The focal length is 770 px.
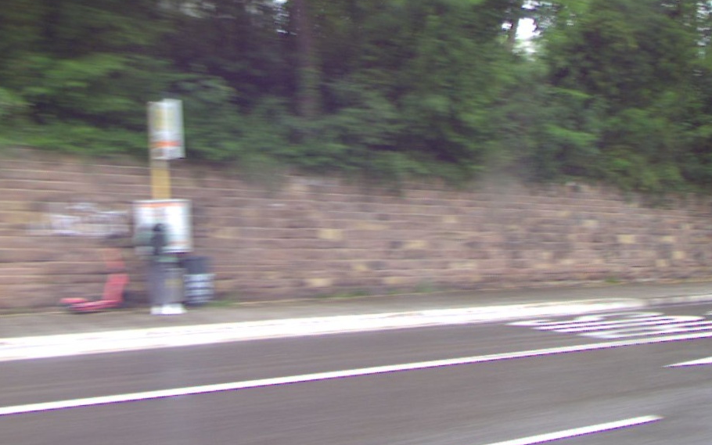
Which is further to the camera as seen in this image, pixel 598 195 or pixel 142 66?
pixel 598 195

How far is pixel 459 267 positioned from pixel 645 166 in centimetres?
694

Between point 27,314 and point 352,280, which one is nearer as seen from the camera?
point 27,314

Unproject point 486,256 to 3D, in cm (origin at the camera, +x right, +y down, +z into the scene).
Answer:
(292, 74, 1810)

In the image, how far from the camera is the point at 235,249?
46.5 feet

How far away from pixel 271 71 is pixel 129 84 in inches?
216

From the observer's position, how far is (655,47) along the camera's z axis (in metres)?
19.9

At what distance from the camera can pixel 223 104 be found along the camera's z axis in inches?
557

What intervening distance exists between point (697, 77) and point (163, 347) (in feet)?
63.3

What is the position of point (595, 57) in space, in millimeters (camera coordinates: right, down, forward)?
(5671, -3815, 19223)

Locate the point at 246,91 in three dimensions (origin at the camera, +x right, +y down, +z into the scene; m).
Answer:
(-2.58, -2.97, 17.84)

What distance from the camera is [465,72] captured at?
1766cm

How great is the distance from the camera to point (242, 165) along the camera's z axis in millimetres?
14223

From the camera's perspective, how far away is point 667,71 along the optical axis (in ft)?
66.6

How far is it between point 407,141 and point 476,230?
8.70ft

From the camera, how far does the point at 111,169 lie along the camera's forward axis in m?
12.8

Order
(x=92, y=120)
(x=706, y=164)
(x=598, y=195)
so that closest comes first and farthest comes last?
(x=92, y=120) → (x=598, y=195) → (x=706, y=164)

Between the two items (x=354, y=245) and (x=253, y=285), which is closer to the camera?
(x=253, y=285)

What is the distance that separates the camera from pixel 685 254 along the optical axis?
22865 millimetres

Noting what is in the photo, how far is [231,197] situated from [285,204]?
46.6 inches

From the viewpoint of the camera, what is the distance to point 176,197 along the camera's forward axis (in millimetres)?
13131

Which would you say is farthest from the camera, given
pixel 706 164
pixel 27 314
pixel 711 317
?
pixel 706 164

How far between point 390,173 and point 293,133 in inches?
86.3
